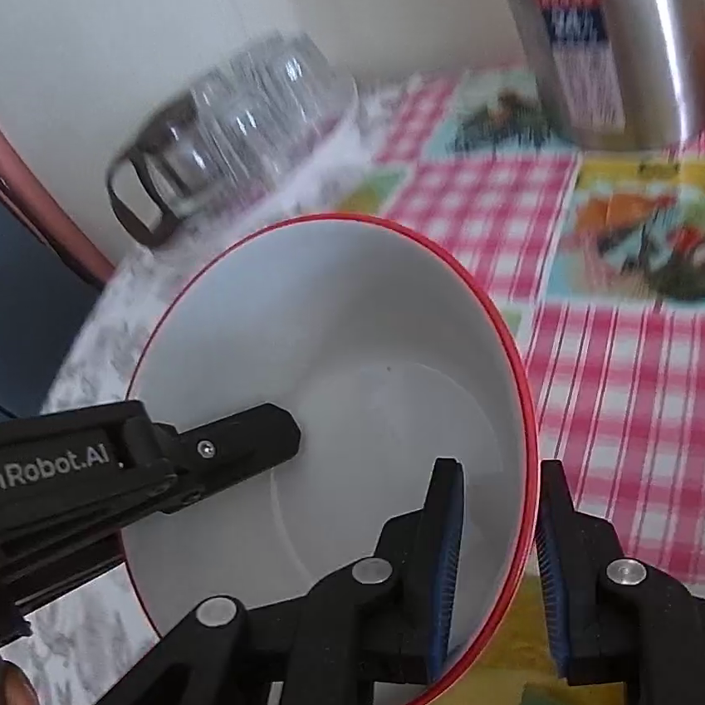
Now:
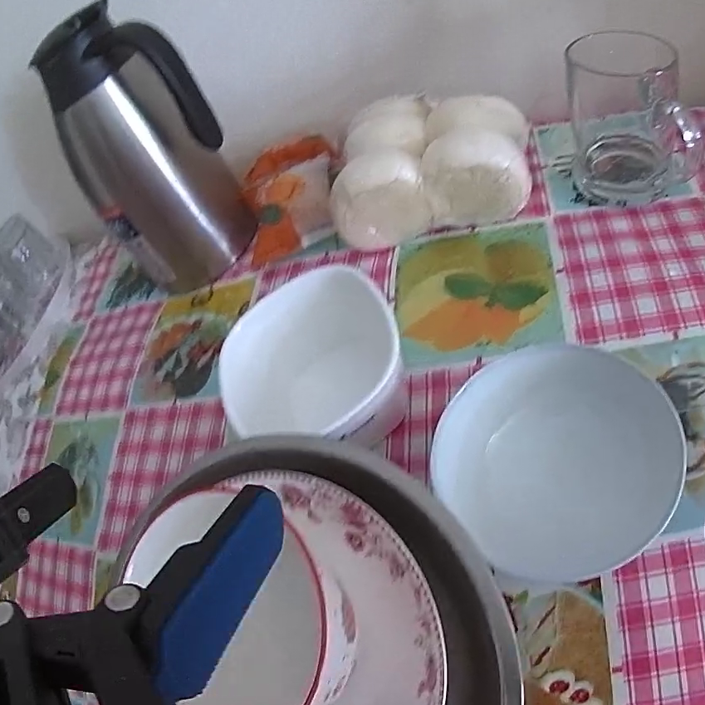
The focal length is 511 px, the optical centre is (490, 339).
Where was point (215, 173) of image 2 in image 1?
[700, 8]
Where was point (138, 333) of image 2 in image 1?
[537, 192]
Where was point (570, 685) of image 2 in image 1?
out of view
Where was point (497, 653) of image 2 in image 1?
out of view
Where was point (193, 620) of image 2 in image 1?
on the gripper
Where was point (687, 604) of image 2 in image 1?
out of view
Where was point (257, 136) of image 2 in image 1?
out of view
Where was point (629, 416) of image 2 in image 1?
out of view
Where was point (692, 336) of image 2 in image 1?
out of view
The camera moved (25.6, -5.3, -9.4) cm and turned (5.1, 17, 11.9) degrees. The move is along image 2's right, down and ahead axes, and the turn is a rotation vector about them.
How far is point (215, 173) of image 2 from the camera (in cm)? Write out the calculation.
Match in image 1: (700, 8)
Lens distortion: too large to triangulate
Depth ~ 38.7 cm
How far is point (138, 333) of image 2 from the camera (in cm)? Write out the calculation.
Match in image 1: (537, 192)
Lens distortion: too large to triangulate
Depth ~ 40.3 cm
